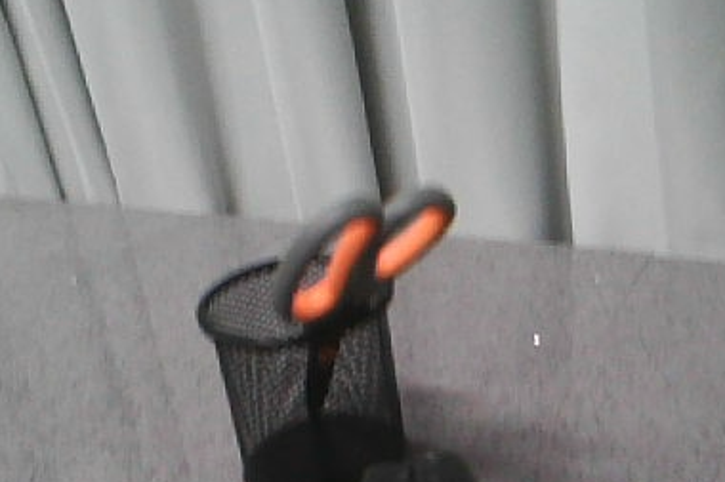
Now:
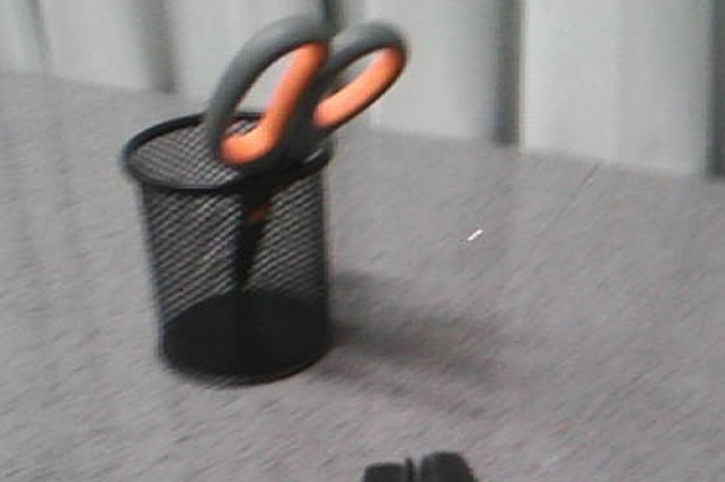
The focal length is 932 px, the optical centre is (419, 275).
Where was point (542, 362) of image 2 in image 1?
[617, 470]
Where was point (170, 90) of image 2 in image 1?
[233, 209]
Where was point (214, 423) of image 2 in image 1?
out of view
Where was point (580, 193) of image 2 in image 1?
[636, 288]
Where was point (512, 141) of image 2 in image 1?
[563, 239]
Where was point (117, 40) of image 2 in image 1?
[180, 169]
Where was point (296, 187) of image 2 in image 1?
[361, 327]
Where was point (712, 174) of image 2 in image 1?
out of view
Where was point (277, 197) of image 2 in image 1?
[344, 336]
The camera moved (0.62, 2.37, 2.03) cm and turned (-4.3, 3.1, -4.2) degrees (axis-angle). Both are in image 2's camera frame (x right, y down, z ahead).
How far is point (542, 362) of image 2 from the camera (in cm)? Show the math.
In image 1: (617, 470)
Lens distortion: small
Corrected for the turn = (617, 470) rotated by (4.3, -3.1, 4.2) degrees = (551, 408)
Disparity in y = 408 − 362 = 46 px
Pixels from centre = 408 − 275 = 133 px
Depth = (focal length × move down − pixels from centre × move ahead) / disparity = (932 × 2.37 − 133 × 2.03) / 46 = (2208.84 − 269.99) / 46 = 1938.85 / 46 = 42.1 cm
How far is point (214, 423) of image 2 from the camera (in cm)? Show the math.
In image 1: out of view, so can't triangulate
Estimated depth ≈ 38.7 cm
